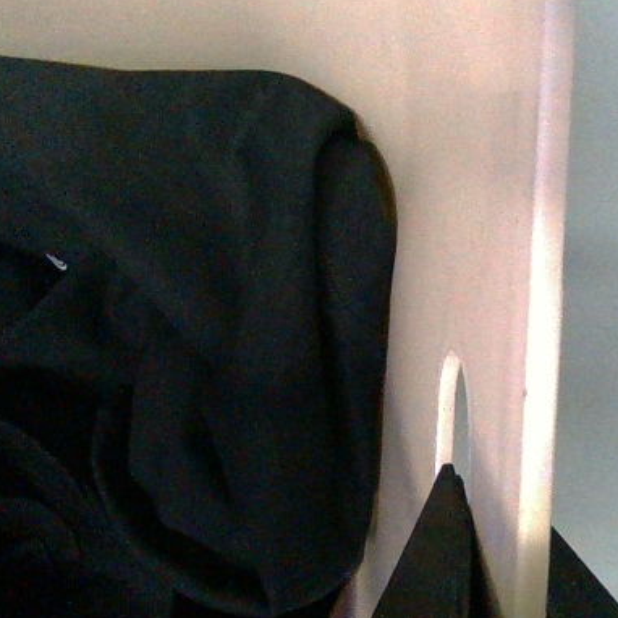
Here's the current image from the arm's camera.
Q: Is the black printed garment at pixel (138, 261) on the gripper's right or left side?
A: left
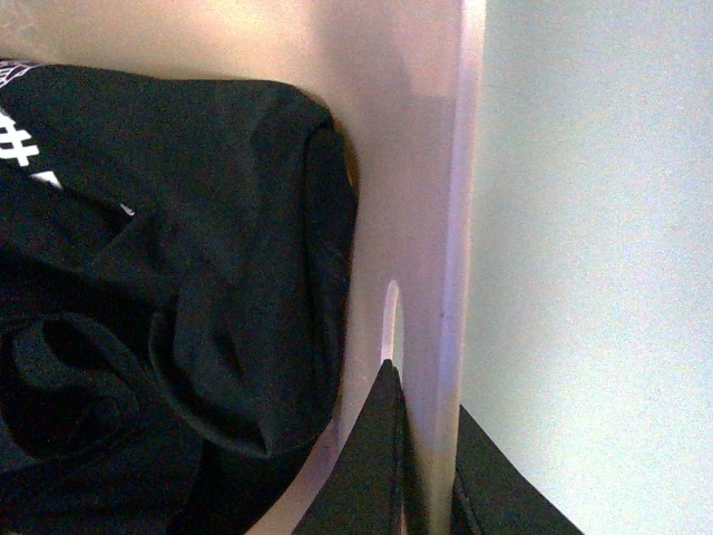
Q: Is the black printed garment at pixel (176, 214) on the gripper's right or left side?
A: left
